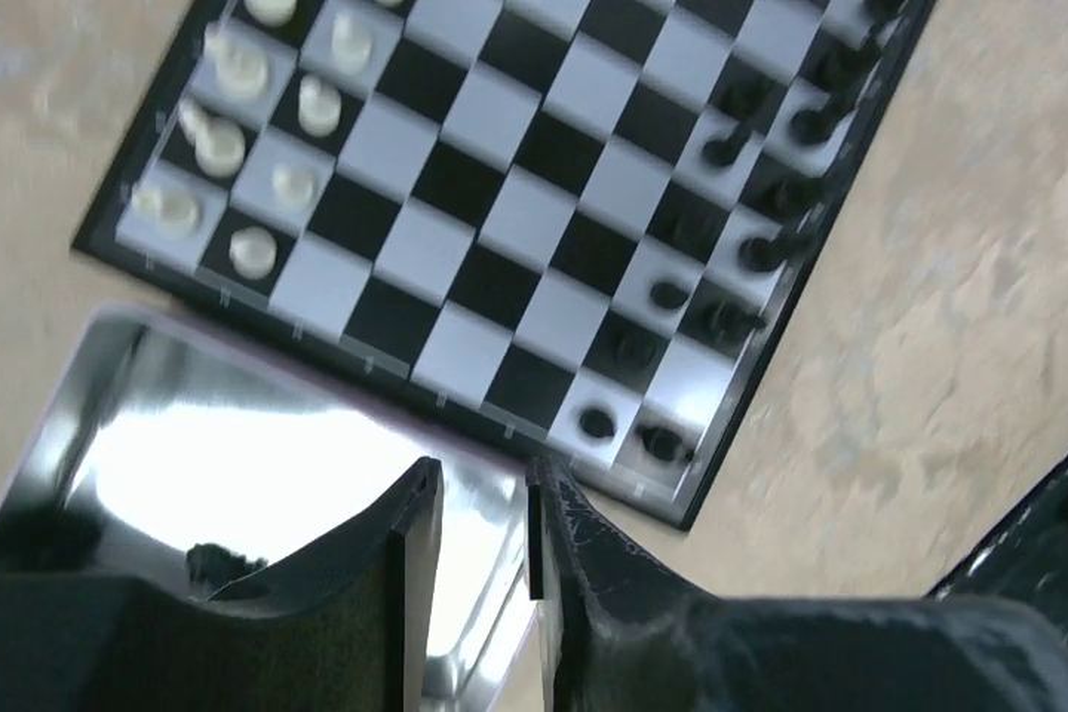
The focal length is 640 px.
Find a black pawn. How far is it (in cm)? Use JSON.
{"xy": [723, 147], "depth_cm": 27.5}
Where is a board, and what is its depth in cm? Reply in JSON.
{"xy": [518, 244], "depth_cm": 26.9}
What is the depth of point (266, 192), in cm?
25.5
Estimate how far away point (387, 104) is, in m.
0.26
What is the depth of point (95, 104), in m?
0.26
